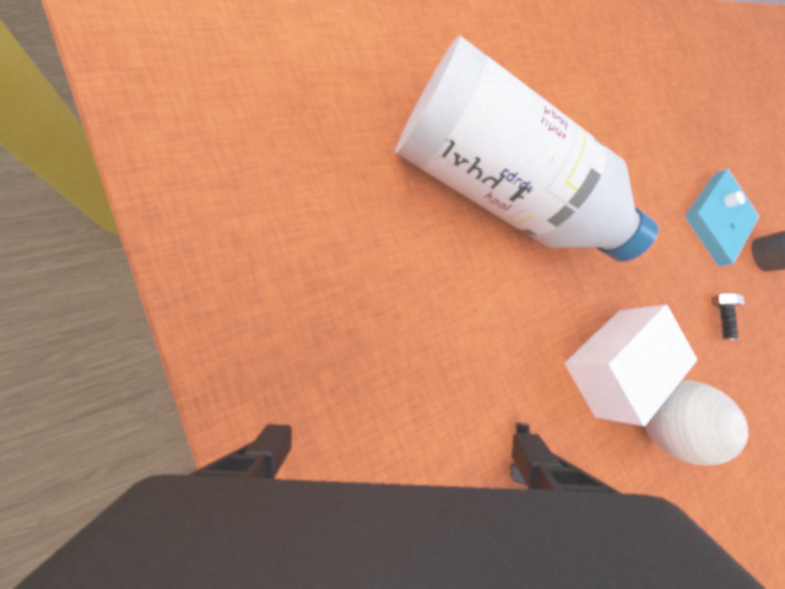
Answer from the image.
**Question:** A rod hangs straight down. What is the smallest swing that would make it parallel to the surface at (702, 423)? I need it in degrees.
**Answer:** Around 41 degrees

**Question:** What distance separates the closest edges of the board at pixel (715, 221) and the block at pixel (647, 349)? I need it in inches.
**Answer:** Around 4.7 in

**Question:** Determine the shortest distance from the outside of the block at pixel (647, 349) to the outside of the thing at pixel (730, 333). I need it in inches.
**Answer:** Around 3.2 in

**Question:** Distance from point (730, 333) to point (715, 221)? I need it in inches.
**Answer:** Around 3.5 in

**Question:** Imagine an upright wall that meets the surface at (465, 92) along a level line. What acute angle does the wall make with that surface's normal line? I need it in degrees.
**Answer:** Around 25 degrees

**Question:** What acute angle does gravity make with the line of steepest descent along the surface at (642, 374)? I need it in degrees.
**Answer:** Around 90 degrees

